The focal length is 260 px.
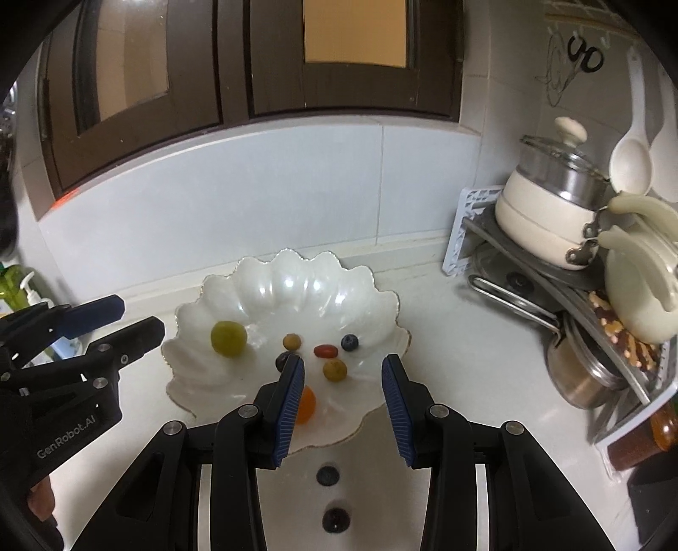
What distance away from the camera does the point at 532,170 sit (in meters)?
0.242

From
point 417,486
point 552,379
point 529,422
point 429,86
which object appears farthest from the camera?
point 429,86

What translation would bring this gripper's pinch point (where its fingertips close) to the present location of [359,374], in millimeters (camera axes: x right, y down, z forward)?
(18, 59, 160)

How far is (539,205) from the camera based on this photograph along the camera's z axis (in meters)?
0.239

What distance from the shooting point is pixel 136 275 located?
1.091ft

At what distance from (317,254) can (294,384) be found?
0.963 ft

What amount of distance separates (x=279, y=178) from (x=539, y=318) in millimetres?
402

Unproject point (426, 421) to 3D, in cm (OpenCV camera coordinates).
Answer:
(2.7, 4.2, 7.3)

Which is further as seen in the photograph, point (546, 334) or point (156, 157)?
point (546, 334)

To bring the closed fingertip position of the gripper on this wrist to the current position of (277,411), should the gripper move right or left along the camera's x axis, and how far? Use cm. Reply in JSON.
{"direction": "left", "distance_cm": 2.3}

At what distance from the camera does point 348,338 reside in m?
0.324

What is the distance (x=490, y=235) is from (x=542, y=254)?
82 mm

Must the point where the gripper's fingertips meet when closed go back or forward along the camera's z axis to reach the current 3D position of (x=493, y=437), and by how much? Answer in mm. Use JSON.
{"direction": "back", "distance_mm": 64}

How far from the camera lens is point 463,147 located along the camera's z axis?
0.348m

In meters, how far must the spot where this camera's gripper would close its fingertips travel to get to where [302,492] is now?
0.185

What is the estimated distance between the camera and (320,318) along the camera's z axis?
36.4 centimetres

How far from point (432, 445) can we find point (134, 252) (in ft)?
1.446

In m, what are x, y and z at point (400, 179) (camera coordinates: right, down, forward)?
(0.087, -0.170, 0.366)

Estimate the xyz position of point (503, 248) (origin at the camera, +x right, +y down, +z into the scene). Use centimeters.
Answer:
(21.1, -5.7, 29.5)

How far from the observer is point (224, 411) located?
0.804 ft

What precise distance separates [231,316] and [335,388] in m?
0.182

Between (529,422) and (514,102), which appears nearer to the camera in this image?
(529,422)

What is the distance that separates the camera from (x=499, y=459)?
56 millimetres

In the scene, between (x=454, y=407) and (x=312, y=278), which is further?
(x=312, y=278)

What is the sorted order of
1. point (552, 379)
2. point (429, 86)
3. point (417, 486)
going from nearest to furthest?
point (417, 486), point (552, 379), point (429, 86)

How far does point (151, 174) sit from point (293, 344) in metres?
0.298

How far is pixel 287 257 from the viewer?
37.8cm
